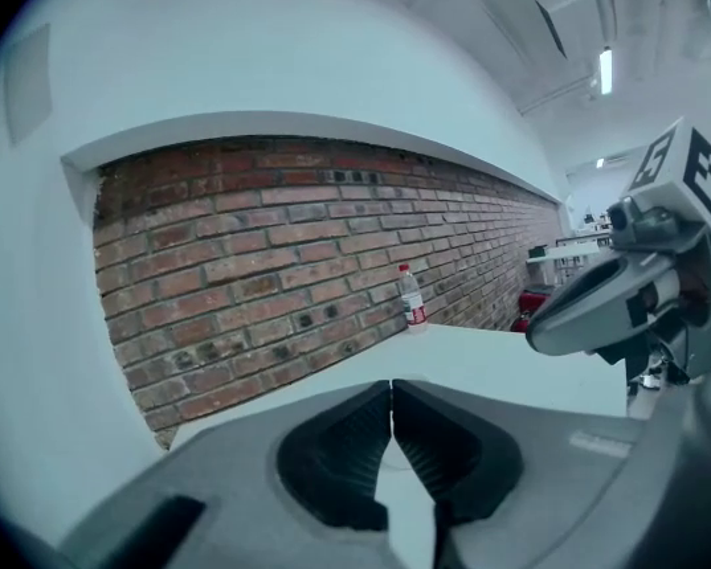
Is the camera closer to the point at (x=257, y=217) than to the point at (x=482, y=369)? No.
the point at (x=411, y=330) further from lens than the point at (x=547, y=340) Yes.
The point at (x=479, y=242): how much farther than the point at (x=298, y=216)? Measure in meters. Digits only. 0.398
